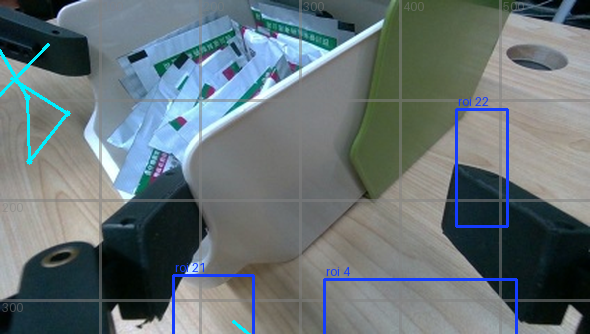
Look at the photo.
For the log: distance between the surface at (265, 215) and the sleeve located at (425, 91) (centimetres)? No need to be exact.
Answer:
10 centimetres.
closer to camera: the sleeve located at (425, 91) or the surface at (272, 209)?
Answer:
The surface at (272, 209).
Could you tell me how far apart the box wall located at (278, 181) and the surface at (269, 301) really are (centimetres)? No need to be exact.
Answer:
9 centimetres.
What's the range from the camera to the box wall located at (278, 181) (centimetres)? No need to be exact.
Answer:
10 centimetres.
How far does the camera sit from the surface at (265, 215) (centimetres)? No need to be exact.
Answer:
10 centimetres.
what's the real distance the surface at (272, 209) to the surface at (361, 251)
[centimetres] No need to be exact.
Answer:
9 centimetres.
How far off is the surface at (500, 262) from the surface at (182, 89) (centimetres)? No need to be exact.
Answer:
17 centimetres.
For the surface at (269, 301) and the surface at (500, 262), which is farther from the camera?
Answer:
The surface at (269, 301).
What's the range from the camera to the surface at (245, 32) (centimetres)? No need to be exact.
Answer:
18 centimetres.
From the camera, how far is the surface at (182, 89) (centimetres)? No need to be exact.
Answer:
18 centimetres.
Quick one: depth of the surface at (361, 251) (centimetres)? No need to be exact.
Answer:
17 centimetres.
